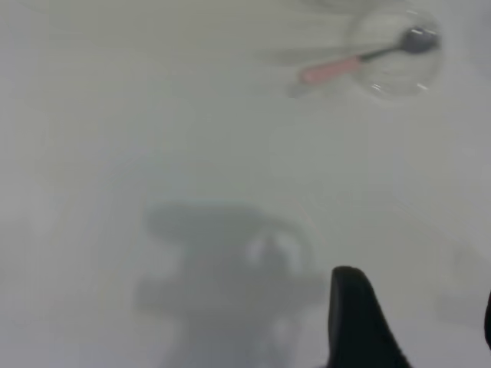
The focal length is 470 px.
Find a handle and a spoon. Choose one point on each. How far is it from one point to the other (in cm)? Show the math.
Handle: pixel (317, 74), depth: about 43.7 cm
Spoon: pixel (418, 40), depth: about 44.2 cm
Gap in the image plane: about 9.9 cm
Depth gap = 44.2 - 43.7 = 0.5 cm
Straight-line distance = sqrt(gap in the image plane^2 + depth gap^2) = sqrt(9.9^2 + 0.5^2) = 9.9 cm
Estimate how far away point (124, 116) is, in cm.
43.0
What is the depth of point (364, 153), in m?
0.43
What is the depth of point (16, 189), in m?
0.42
